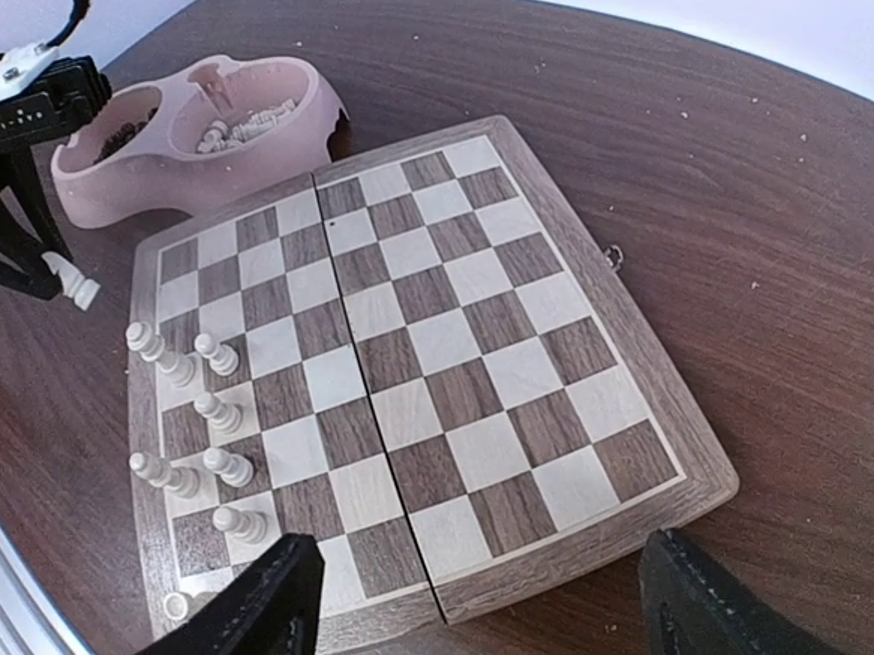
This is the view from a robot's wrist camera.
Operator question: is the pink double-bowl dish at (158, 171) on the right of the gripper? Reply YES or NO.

NO

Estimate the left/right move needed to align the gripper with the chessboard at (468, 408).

5 mm to the left

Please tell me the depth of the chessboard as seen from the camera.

about 232 mm

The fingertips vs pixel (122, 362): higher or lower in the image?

lower

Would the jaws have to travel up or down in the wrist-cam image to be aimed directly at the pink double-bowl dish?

up

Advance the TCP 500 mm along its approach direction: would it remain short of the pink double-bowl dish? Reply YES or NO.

NO

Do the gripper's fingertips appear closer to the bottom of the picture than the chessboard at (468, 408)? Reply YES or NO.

YES

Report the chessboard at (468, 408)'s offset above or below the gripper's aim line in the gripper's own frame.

56 mm down

